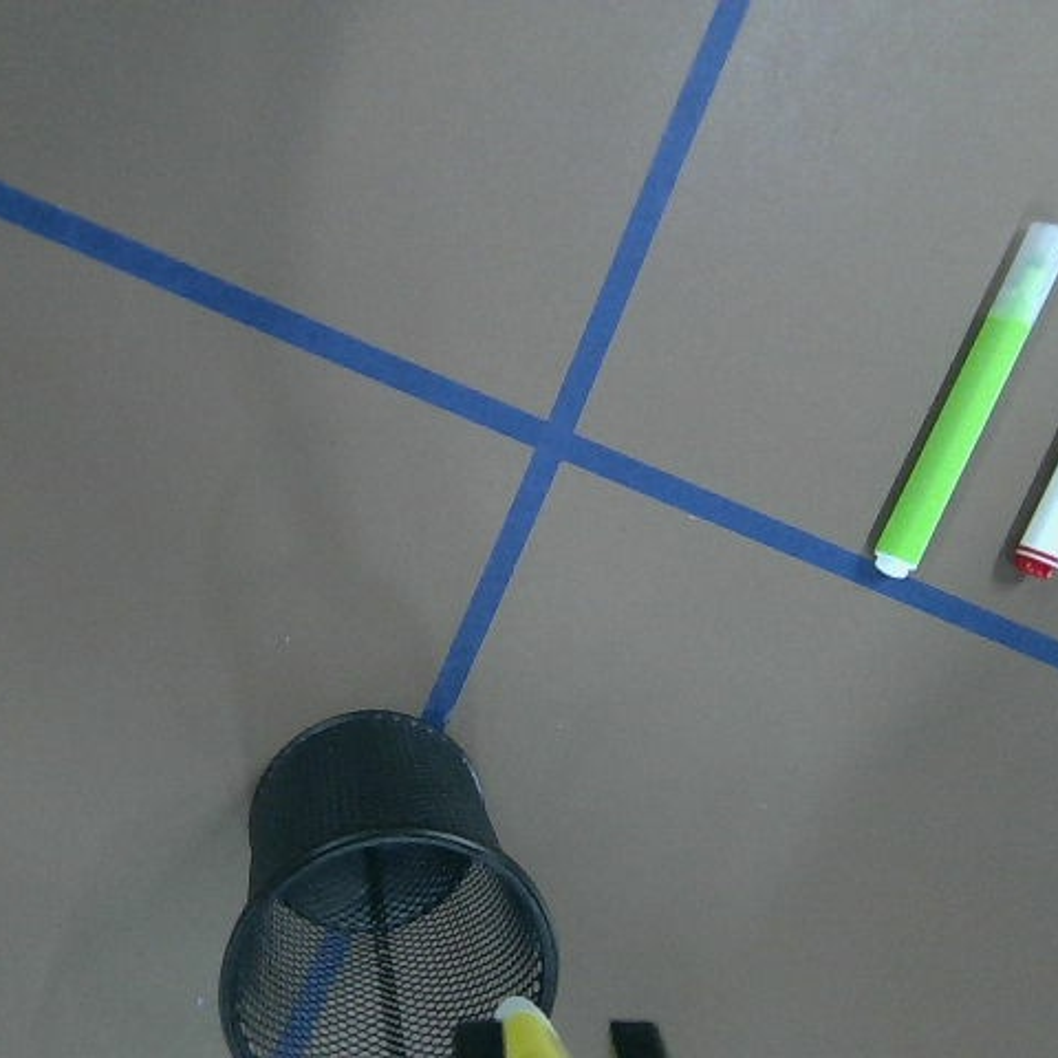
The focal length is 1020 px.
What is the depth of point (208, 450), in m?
0.330
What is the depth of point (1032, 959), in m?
0.421
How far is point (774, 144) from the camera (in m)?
0.344
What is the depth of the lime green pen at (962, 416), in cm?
35.7
